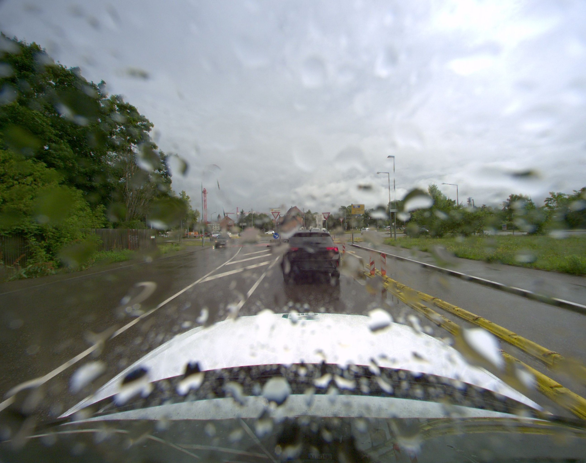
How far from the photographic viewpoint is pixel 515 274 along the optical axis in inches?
250

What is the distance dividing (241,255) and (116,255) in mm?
7147

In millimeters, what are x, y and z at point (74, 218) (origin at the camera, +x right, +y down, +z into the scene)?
(-11196, -581, 11023)

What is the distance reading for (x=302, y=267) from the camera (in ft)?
20.4

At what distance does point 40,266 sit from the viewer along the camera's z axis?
28.3ft

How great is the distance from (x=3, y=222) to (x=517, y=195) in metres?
105

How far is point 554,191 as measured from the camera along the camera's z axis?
4701cm

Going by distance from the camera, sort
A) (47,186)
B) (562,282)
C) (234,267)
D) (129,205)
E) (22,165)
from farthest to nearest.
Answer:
(129,205)
(47,186)
(22,165)
(234,267)
(562,282)

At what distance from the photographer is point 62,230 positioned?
1050 cm

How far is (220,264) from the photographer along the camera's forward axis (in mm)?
10979

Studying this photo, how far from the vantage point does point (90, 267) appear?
10.6 metres

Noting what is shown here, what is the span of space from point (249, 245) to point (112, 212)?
42.1 feet

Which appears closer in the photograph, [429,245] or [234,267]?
[234,267]

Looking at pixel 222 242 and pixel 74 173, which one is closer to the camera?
pixel 74 173

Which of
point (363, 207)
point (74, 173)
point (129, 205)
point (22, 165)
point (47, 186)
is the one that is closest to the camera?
point (22, 165)

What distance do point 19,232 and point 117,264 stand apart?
166 inches

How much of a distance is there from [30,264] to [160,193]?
17.0 metres

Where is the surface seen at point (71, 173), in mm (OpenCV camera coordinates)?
(-15789, -3919, 15312)

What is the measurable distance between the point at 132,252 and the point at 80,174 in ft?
20.3

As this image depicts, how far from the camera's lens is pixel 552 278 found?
18.8 feet

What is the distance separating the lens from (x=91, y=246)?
40.4ft

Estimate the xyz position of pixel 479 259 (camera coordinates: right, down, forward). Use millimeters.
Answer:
(7499, 1200, 9031)

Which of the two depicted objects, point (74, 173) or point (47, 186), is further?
point (74, 173)
